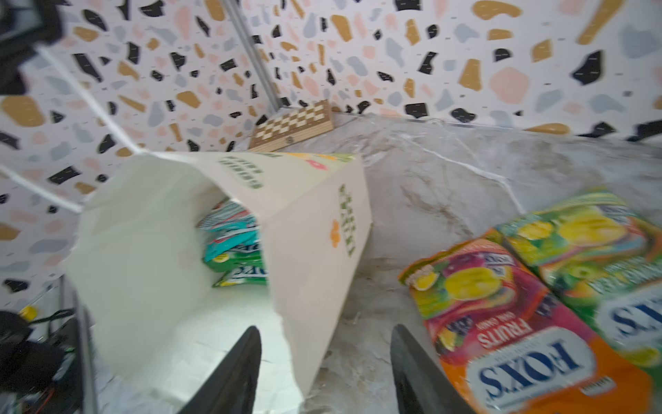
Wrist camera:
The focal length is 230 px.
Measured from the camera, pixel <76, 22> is 20in away.
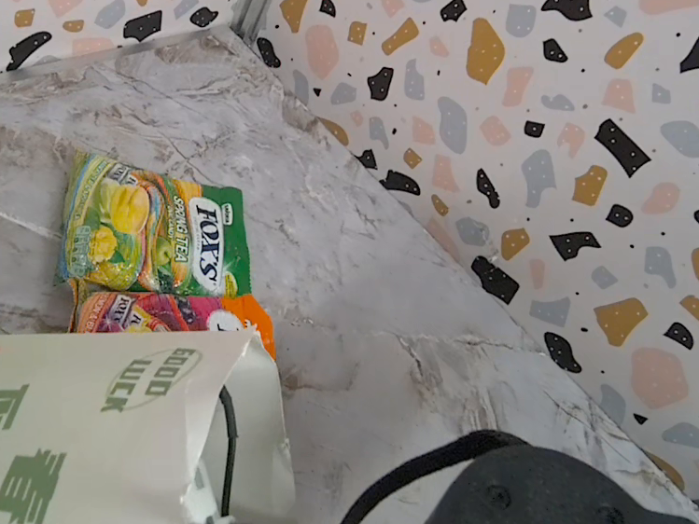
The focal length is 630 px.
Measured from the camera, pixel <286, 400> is 20in away.
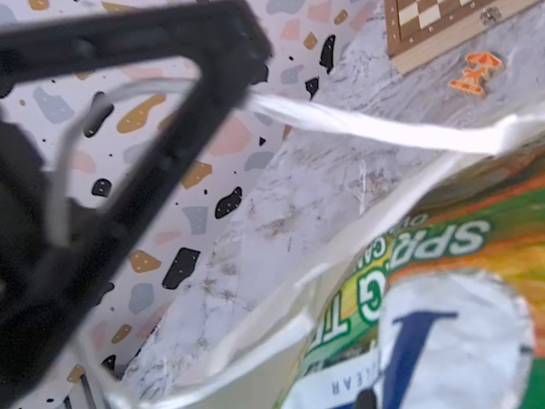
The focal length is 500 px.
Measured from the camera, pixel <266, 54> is 4in away.
